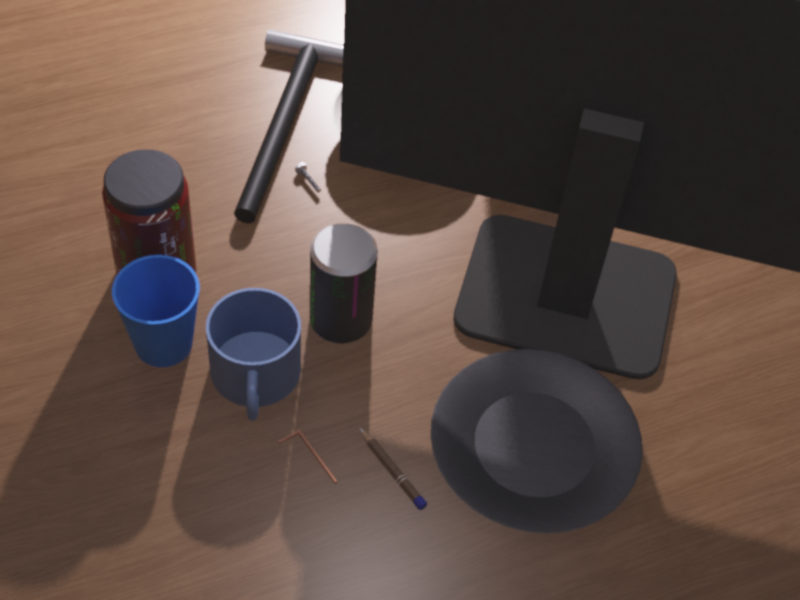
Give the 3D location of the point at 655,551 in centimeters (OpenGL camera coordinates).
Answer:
(24.1, -23.7, -126.3)

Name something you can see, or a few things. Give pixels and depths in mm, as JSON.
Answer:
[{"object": "jar", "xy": [147, 208], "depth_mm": 1280}, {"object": "hammer", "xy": [284, 111], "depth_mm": 1542}]

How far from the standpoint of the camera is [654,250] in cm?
148.3

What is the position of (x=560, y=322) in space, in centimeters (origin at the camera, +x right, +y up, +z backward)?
(16.8, -2.4, -140.4)

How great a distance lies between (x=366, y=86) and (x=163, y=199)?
0.222 meters

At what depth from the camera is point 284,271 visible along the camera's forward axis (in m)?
1.435

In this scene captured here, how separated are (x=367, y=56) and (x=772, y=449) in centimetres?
55.8

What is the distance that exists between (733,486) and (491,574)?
10.29 inches

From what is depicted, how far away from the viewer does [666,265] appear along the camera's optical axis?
145.9cm

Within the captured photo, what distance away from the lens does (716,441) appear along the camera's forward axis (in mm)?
1340

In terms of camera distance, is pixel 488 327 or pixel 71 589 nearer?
pixel 71 589

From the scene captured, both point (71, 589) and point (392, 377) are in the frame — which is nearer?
point (71, 589)

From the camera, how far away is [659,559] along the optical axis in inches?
49.54

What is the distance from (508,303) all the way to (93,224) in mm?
458

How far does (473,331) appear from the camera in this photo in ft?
4.563

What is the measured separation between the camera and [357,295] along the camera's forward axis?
4.324 feet

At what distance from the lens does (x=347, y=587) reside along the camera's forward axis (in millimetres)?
1223

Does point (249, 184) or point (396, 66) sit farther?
point (249, 184)
